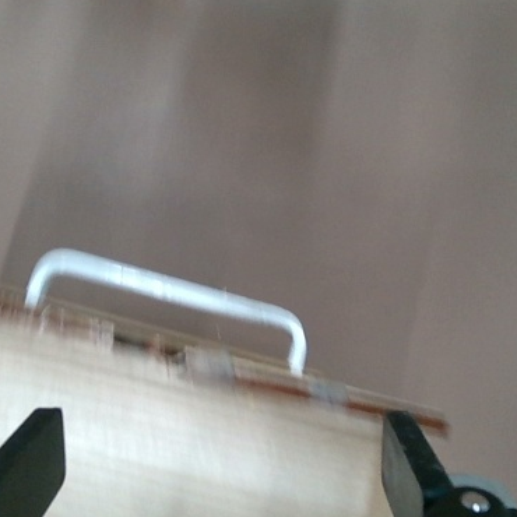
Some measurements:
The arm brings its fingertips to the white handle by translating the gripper 13.5cm left, 1.1cm up and 29.9cm forward.
